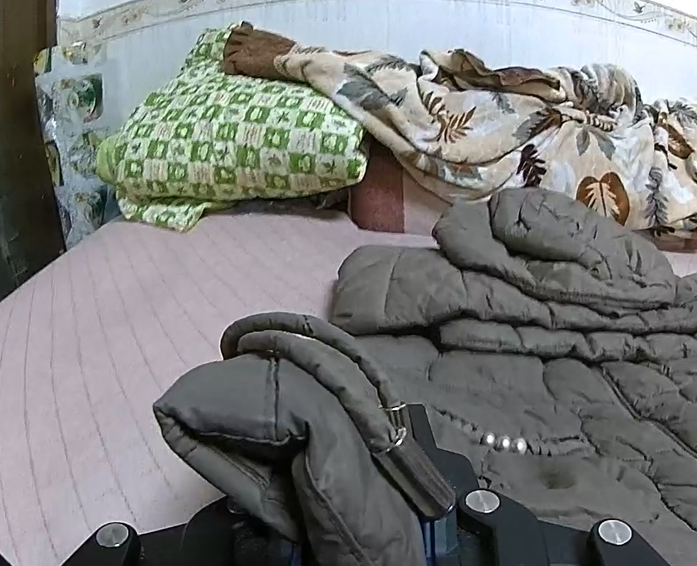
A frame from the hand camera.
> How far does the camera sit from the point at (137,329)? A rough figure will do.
Approx. 45 centimeters
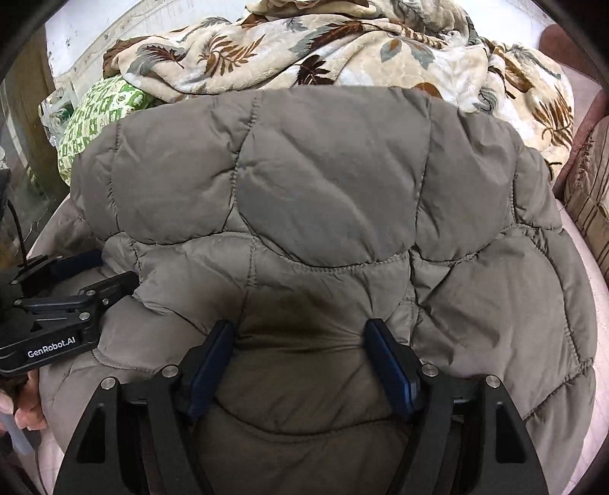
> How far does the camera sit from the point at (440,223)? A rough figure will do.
Approx. 10 centimeters
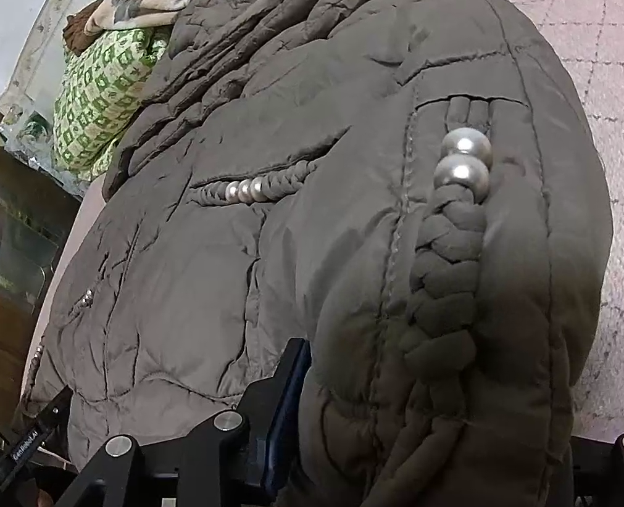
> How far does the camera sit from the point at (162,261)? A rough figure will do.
Approx. 20 centimeters
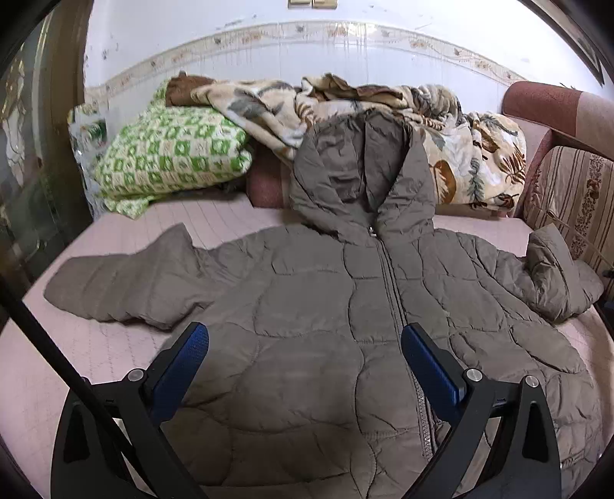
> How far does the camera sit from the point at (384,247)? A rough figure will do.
Approx. 35 centimeters
